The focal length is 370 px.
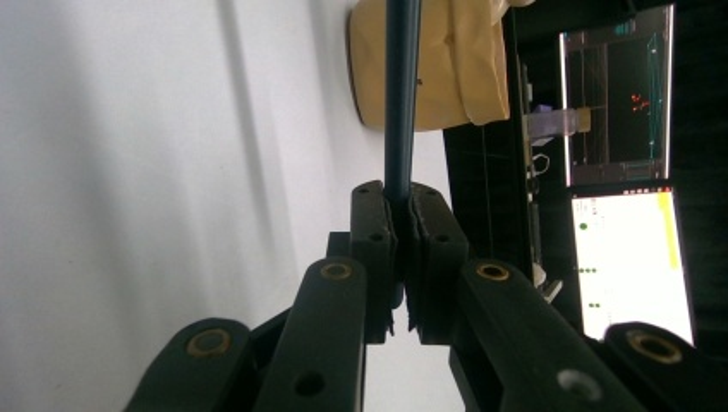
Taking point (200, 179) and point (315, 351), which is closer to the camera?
point (315, 351)

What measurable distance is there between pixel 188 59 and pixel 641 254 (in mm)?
1679

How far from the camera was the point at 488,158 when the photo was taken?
1.634m

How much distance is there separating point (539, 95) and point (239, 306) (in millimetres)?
1831

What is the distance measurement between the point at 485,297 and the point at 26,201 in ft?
0.296

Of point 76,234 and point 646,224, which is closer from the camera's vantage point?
point 76,234

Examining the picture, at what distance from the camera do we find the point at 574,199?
1.481m

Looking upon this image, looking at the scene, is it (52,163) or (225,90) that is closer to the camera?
(52,163)

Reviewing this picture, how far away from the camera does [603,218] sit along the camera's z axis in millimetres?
1432

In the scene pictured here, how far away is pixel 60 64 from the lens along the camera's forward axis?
81mm

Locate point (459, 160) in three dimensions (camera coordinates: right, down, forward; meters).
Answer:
(0.432, -0.201, 1.681)

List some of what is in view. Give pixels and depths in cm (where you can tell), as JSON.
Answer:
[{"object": "stick", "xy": [400, 95]}, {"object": "wooden cup", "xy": [430, 69], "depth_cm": 18.6}]

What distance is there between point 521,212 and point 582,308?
656 millimetres

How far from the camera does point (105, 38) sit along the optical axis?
9.0cm

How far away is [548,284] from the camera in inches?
66.96

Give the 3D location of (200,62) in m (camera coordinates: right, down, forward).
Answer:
(-0.051, -0.044, 0.115)

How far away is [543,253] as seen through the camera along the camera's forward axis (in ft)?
5.619

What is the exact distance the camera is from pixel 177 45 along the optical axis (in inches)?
4.26
